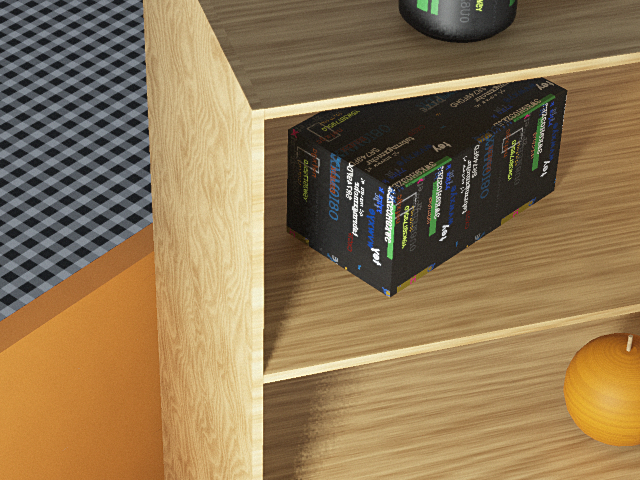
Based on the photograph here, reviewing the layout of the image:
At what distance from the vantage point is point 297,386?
40.92 inches

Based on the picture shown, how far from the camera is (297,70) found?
756 millimetres

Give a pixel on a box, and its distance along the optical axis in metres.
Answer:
(420, 175), 0.841 metres

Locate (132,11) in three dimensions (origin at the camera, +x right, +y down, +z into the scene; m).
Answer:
(-0.323, -0.393, 3.022)

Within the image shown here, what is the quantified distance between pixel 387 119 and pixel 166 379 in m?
0.28

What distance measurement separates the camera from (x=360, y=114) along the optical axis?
0.88 metres

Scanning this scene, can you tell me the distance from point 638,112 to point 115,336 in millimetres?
336

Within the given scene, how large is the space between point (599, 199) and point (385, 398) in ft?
0.61

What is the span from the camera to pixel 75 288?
102.2cm

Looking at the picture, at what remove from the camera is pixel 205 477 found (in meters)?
1.00

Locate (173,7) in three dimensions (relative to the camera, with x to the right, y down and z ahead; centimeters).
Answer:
(-7.2, -11.4, 85.9)

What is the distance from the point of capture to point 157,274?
1048 millimetres

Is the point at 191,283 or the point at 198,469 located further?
the point at 198,469

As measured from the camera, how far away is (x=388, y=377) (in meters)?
1.05

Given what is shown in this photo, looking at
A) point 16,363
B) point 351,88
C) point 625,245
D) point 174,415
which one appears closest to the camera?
point 351,88

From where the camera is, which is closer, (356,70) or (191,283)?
(356,70)

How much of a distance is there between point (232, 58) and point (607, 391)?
0.33 metres

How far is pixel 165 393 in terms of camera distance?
1096 mm
